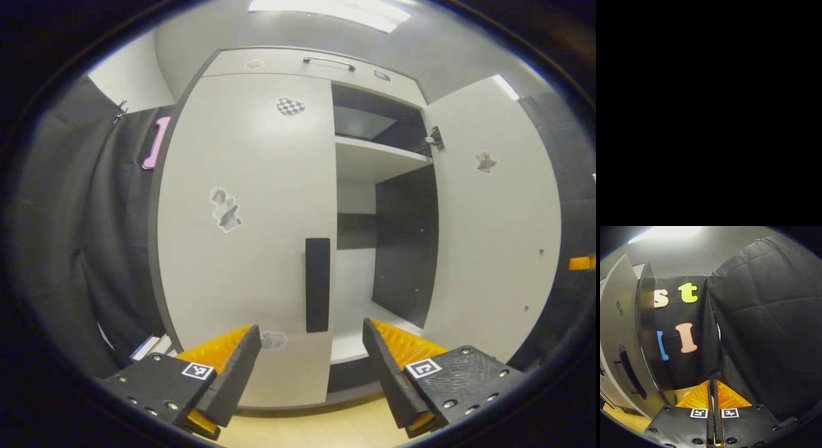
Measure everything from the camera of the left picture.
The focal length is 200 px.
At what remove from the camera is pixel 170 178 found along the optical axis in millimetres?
248

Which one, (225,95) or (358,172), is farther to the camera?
(358,172)

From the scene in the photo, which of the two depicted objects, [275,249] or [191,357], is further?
[275,249]

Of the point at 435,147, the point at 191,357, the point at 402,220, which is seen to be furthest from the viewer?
the point at 402,220

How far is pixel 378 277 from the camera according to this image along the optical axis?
580mm

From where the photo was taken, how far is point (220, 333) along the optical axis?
0.822ft

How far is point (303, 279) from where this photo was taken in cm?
27.3

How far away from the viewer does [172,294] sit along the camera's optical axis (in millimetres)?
242

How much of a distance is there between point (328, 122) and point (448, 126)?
0.854 feet

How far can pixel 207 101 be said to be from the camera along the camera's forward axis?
0.855 ft

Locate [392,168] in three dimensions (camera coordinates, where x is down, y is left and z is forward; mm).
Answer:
(-155, -233, 432)

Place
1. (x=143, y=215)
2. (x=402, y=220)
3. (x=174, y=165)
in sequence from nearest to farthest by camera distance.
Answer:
(x=174, y=165) → (x=402, y=220) → (x=143, y=215)

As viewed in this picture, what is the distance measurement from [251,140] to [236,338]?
0.281 meters

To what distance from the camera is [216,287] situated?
0.253m

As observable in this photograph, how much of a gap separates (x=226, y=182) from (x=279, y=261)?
0.146 metres

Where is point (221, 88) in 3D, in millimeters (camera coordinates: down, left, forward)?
(-285, 148, 265)

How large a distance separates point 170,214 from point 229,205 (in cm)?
9.4

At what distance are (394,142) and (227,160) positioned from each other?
440 mm

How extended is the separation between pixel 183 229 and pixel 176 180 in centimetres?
8.4

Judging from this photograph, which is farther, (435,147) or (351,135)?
(351,135)

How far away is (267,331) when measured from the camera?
0.261m

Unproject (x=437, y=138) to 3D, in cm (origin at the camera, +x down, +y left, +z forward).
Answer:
(-21.1, -29.5, 31.1)

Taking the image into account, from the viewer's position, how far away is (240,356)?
9.6cm
